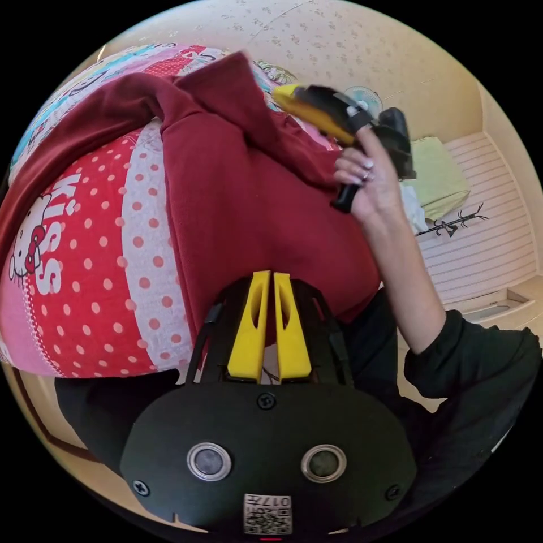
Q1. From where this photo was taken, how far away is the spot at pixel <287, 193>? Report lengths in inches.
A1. The depth is 7.9 in.

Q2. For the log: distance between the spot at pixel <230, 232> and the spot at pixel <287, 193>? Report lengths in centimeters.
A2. It's about 11.3 cm.

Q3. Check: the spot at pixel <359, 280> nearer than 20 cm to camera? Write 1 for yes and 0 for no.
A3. 0

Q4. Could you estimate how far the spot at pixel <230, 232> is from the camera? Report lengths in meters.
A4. The depth is 0.138 m.

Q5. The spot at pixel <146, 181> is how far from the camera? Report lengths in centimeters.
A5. Around 9.7 cm.

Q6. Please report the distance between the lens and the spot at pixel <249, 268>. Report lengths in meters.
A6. Approximately 0.149 m.

